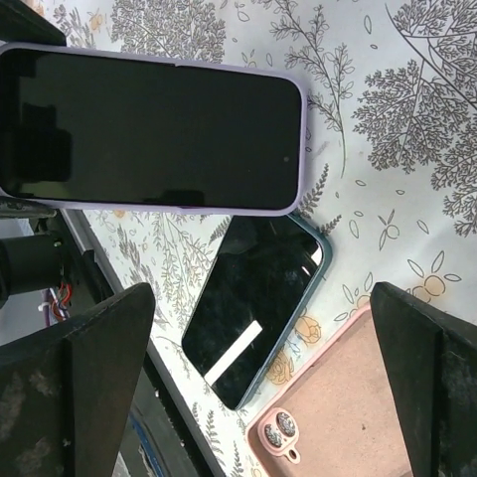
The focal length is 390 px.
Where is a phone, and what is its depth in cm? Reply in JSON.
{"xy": [93, 128], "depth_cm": 18.2}
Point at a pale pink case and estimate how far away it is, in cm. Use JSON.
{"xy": [345, 432], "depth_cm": 21.5}
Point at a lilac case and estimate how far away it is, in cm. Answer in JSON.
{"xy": [60, 204], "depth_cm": 18.4}
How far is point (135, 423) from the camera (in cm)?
38.5
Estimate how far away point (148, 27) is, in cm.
30.2
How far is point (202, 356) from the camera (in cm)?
28.6
